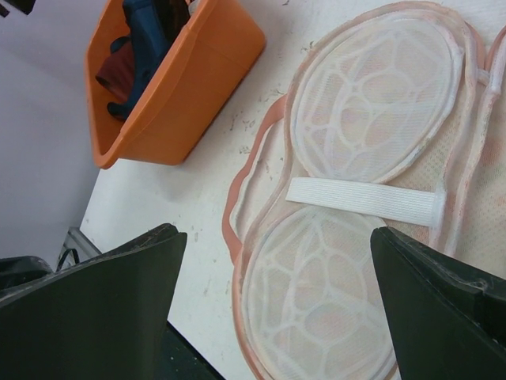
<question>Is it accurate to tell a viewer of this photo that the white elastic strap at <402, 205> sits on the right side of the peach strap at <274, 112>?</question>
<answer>yes</answer>
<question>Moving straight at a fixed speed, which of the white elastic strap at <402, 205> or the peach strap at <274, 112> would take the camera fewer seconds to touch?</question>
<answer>the white elastic strap</answer>
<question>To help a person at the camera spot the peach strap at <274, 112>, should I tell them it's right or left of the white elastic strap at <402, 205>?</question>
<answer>left</answer>
